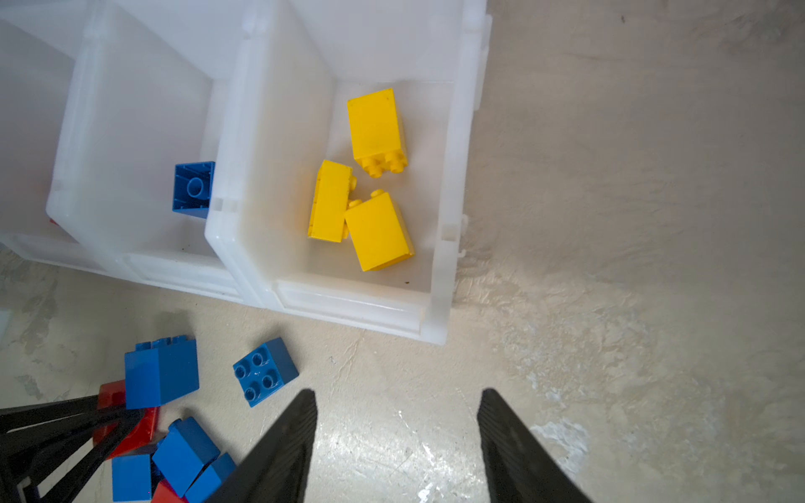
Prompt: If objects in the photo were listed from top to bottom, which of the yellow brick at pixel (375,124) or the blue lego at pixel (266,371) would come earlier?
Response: the yellow brick

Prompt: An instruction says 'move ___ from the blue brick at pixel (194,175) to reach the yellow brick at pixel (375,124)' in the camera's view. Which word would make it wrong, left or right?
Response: left

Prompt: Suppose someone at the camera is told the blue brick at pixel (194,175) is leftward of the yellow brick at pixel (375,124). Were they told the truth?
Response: yes

